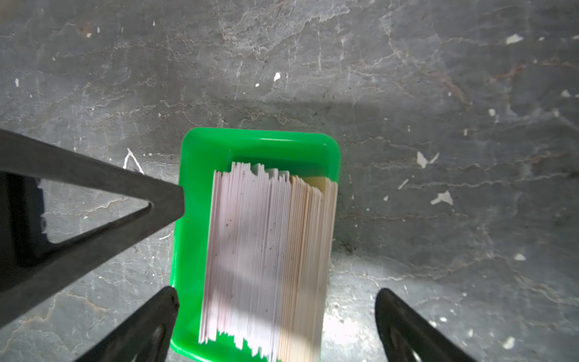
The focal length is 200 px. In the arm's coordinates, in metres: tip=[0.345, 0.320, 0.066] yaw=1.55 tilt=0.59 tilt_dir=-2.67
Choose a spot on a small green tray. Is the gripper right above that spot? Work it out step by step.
Small green tray: at (206, 152)
Where the gripper would land: (277, 293)
Offset right in the picture ≈ -0.051 m
Offset up in the picture ≈ 0.069 m
Picture right, in the arm's axes = (cos(yaw), sin(yaw)) = (cos(1.55), sin(1.55)) = (0.021, 1.000)
Picture up, in the arm's axes = (-sin(yaw), cos(yaw)) = (-1.000, 0.021)
Move = offset right * picture right + offset up * picture up = -0.051 * (0.021, 1.000) + 0.069 * (-1.000, 0.021) = (-0.070, -0.050) m
New position = tip + move = (0.345, 0.320) + (-0.070, -0.050) = (0.275, 0.270) m
Length of the move = sqrt((-0.070)^2 + (-0.050)^2) = 0.086 m
Lined up (within 0.02 m)? 0.086 >= 0.02, so no
